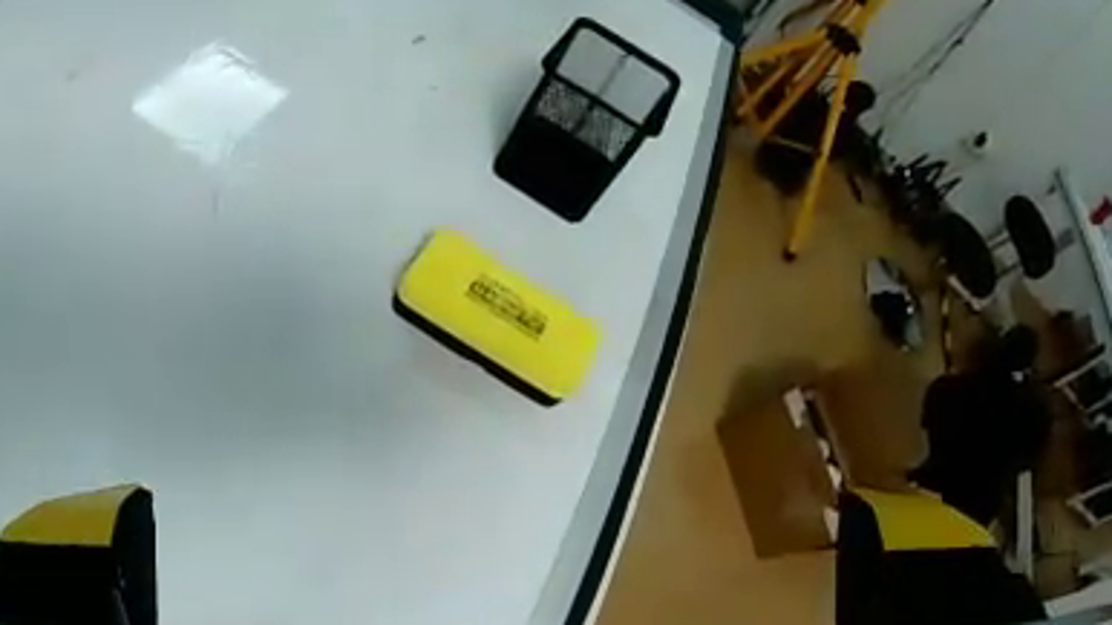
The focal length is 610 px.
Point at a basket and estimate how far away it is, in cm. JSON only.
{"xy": [600, 102], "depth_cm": 33.4}
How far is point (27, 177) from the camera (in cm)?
28.6
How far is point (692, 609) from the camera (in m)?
1.04
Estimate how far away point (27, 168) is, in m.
0.29
